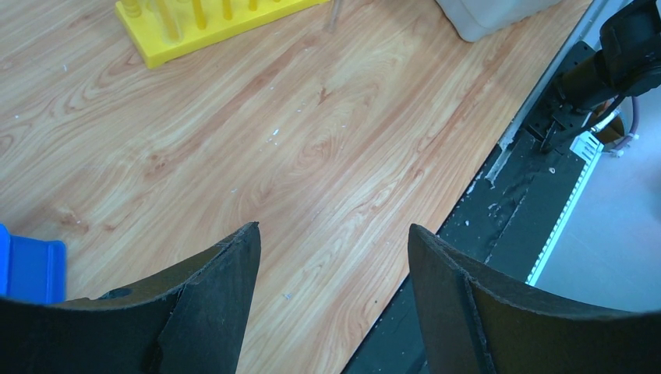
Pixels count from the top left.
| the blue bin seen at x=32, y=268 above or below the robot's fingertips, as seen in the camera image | below |
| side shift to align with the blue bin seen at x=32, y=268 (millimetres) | left: 229 |
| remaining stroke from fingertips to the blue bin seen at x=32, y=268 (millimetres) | 31 |
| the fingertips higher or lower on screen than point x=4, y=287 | higher |
